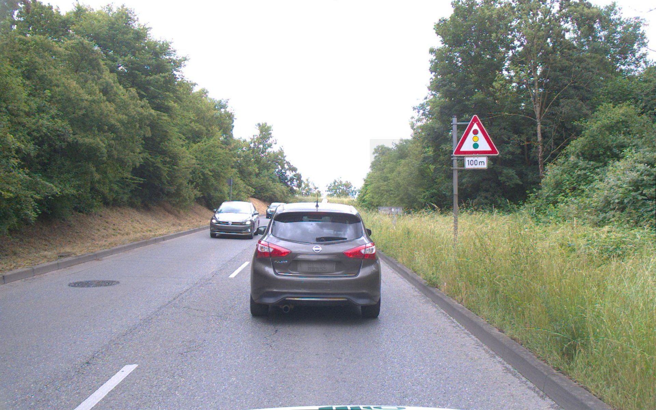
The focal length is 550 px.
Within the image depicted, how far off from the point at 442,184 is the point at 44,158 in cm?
2632

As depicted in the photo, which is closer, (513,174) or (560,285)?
(560,285)

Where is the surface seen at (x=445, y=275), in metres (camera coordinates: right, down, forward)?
(1.86, 1.17, 9.12)

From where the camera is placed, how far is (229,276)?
37.0ft

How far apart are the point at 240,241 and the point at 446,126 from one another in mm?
15575

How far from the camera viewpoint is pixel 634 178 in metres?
14.9

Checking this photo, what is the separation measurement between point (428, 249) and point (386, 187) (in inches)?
449

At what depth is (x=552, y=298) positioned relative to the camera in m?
5.38

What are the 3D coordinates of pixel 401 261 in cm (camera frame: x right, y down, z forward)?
(167, 140, 1350)

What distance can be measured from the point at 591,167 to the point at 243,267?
15332 mm

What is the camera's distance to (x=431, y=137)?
32329 millimetres

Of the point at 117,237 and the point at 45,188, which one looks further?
the point at 117,237

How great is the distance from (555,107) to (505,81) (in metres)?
2.99

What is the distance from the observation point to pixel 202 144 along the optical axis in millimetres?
35768

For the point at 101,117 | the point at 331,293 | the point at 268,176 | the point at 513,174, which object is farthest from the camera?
the point at 268,176

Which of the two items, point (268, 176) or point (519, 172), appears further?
point (268, 176)

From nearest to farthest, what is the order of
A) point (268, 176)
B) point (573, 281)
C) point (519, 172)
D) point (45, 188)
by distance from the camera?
point (573, 281), point (45, 188), point (519, 172), point (268, 176)

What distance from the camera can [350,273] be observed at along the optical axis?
22.8 feet

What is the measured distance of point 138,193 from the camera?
83.8ft

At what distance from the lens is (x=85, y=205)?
64.5 ft

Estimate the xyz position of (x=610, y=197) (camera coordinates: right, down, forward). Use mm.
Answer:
(7823, -122, 15576)

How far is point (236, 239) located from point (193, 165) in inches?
391

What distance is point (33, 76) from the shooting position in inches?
585
